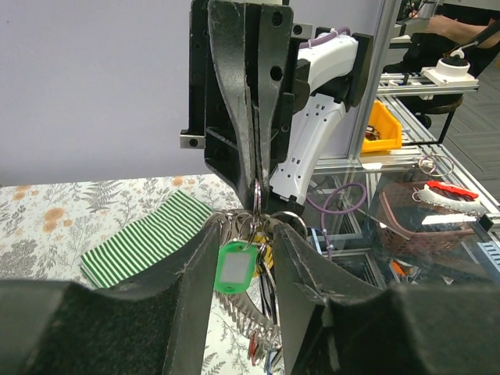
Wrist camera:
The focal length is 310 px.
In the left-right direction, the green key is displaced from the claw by four millimetres to the left.
